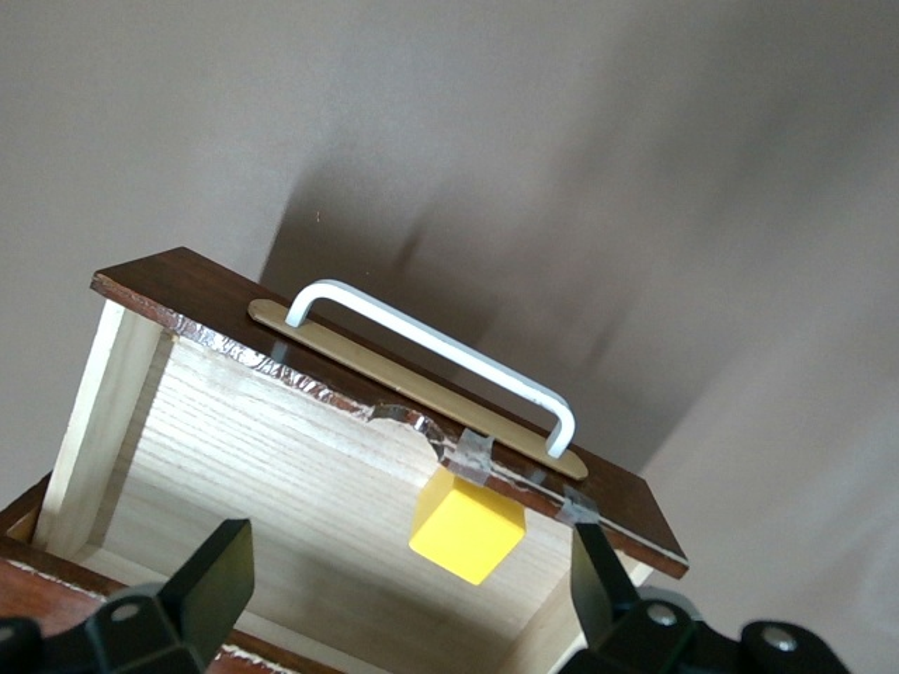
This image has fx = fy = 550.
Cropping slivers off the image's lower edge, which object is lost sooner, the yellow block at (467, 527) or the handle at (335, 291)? The yellow block.
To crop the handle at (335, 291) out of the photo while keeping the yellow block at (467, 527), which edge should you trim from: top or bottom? Top.
